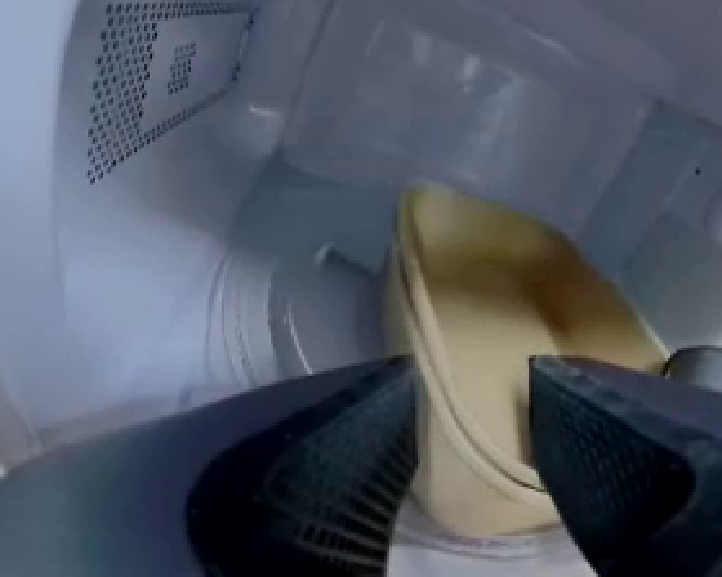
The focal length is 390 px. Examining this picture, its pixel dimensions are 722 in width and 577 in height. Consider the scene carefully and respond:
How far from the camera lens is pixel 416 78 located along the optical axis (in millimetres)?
261

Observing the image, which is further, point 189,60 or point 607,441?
point 189,60

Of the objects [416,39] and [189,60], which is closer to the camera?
[189,60]

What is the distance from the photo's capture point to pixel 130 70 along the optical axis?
113 mm

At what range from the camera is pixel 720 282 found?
0.601 ft

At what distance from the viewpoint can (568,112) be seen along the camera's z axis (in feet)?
0.860

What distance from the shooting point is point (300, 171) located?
0.303 m

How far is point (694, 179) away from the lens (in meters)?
0.204

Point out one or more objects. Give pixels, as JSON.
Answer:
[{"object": "tan food container", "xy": [491, 287]}]

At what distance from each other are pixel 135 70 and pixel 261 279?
0.126 meters

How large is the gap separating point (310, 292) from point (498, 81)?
0.207 m

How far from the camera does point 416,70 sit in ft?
0.842

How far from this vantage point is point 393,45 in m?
0.245

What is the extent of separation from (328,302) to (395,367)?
0.420 ft

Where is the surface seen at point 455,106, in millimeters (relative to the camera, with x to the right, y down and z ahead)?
(69, -140, 273)

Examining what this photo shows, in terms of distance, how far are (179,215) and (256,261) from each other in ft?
0.167

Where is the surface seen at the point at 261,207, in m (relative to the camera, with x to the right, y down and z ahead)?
(-0.066, -0.050, 0.258)

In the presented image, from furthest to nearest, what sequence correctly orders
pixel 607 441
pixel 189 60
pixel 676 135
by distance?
pixel 676 135 → pixel 189 60 → pixel 607 441
